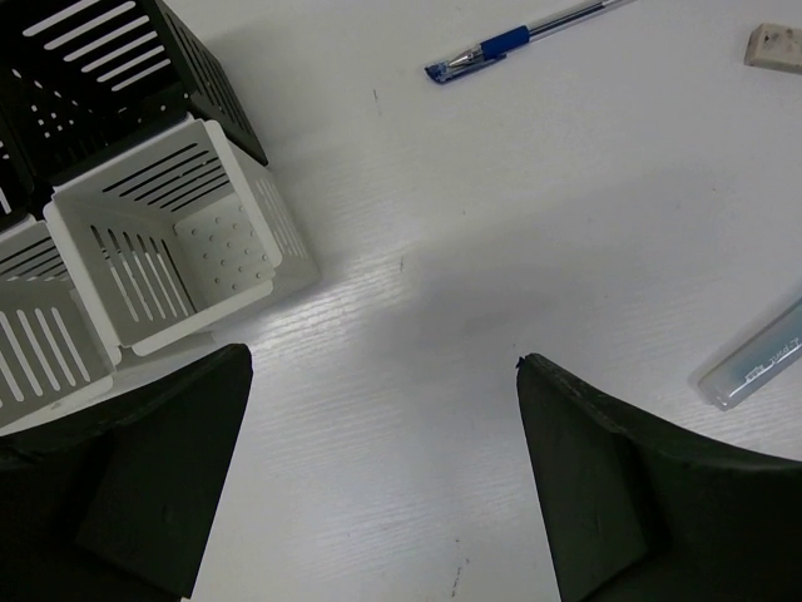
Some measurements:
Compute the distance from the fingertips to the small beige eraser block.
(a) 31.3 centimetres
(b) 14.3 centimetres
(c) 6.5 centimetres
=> (a)
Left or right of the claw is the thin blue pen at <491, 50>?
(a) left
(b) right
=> (b)
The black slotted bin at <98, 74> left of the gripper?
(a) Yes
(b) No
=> (a)
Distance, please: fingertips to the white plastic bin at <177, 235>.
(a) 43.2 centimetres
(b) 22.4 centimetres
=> (b)
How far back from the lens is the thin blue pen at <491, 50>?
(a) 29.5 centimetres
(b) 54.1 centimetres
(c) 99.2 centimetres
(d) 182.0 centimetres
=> (a)
